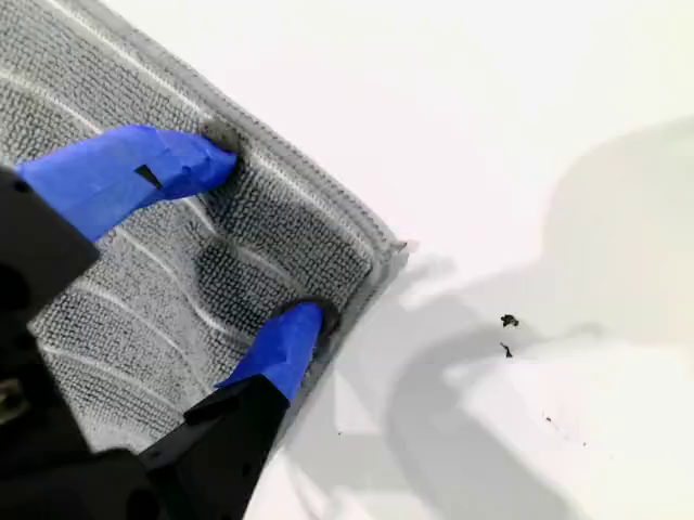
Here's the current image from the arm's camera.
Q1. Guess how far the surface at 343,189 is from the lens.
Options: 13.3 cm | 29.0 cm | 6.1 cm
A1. 13.3 cm

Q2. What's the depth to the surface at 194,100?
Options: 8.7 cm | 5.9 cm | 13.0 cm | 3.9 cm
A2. 13.0 cm

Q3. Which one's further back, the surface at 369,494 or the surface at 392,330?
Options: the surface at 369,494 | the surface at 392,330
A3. the surface at 369,494

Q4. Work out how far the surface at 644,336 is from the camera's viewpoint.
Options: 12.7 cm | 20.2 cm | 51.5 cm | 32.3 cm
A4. 12.7 cm

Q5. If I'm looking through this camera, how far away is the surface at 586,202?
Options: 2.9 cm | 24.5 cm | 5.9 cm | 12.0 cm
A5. 12.0 cm

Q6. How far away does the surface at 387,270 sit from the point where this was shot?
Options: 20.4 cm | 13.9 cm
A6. 13.9 cm

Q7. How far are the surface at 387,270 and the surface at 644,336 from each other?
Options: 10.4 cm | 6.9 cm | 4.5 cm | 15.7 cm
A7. 6.9 cm

